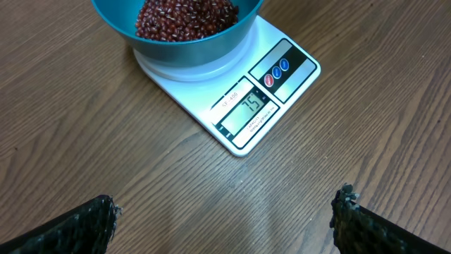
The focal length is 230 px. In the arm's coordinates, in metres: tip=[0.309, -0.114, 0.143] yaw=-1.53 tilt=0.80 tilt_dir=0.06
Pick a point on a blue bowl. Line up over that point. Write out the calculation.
Blue bowl: at (193, 53)
Where the gripper would land: (228, 208)
Offset right in the image ≈ -0.030 m
Offset up in the image ≈ 0.127 m
Image right, in the arm's axes = (cos(yaw), sin(yaw)) = (cos(-1.53), sin(-1.53)) = (0.041, -0.999)
Image up, in the arm's axes = (-sin(yaw), cos(yaw)) = (0.999, 0.041)
Move = offset right × image right + offset up × image up = -0.030 × (0.041, -0.999) + 0.127 × (0.999, 0.041) = (0.126, 0.035) m
New position = tip + move = (0.309, -0.114) + (0.126, 0.035) = (0.435, -0.079) m
Length of the move = √(0.126² + 0.035²) = 0.131 m
Lined up before the move (within 0.02 m)? 0.131 ≥ 0.02, so no
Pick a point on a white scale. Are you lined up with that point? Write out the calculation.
White scale: at (237, 92)
Where the gripper would land: (228, 208)
Offset right in the image ≈ 0.009 m
Offset up in the image ≈ 0.125 m
Image right, in the arm's axes = (cos(yaw), sin(yaw)) = (cos(-1.53), sin(-1.53)) = (0.041, -0.999)
Image up, in the arm's axes = (-sin(yaw), cos(yaw)) = (0.999, 0.041)
Move = offset right × image right + offset up × image up = 0.009 × (0.041, -0.999) + 0.125 × (0.999, 0.041) = (0.125, -0.004) m
New position = tip + move = (0.309, -0.114) + (0.125, -0.004) = (0.434, -0.118) m
Length of the move = √(0.125² + (-0.004)²) = 0.125 m
Lined up (within 0.02 m)? 0.125 ≥ 0.02, so no
